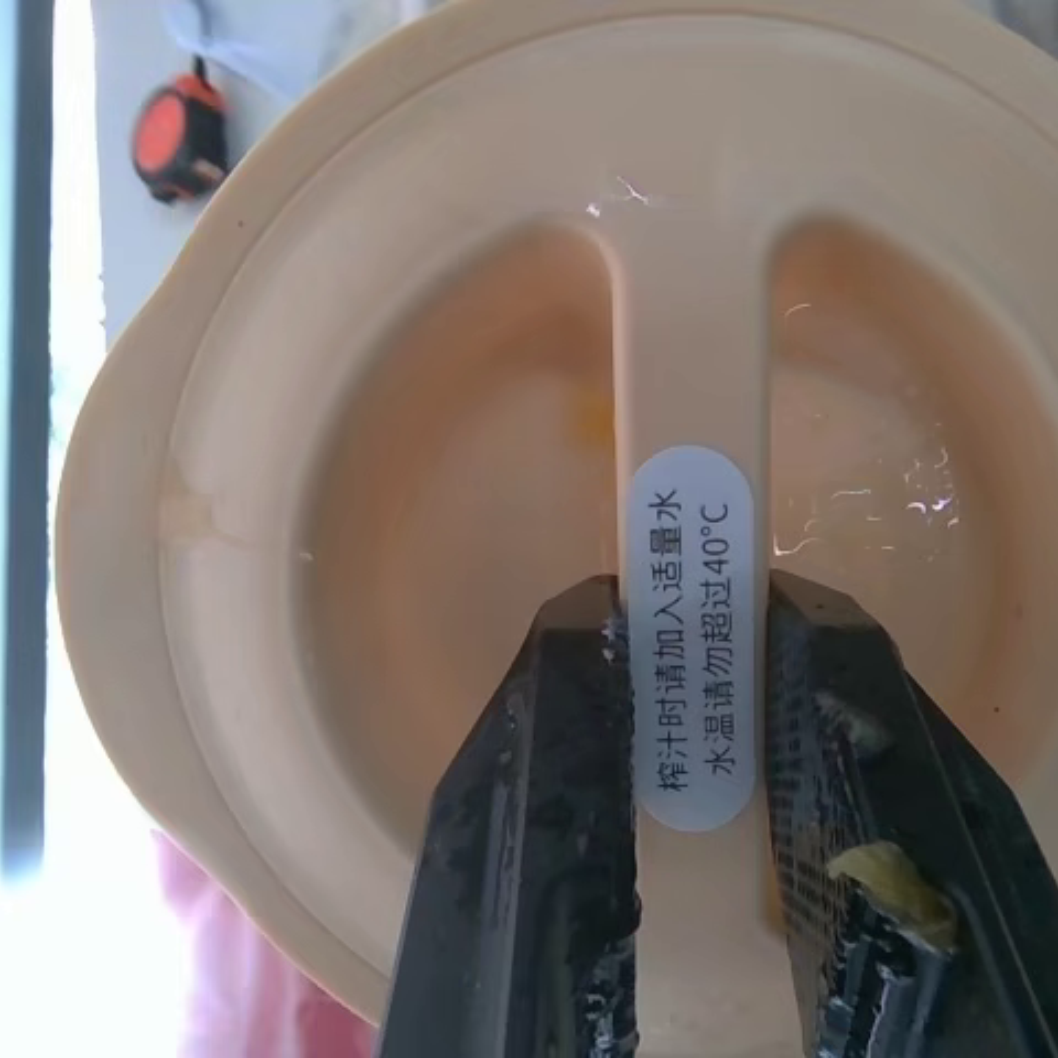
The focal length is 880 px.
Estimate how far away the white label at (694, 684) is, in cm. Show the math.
True size ≈ 4.0 cm
Endpoints: (686, 448), (700, 829)
Size in the image = √((700 - 686)² + (829 - 448)²) = 381 px
Depth = focal length · true size / size in the image = 880 · 4.0 / 381 = 9.2 cm
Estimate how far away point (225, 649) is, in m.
0.099
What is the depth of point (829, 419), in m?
0.114
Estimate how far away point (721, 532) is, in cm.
8.8
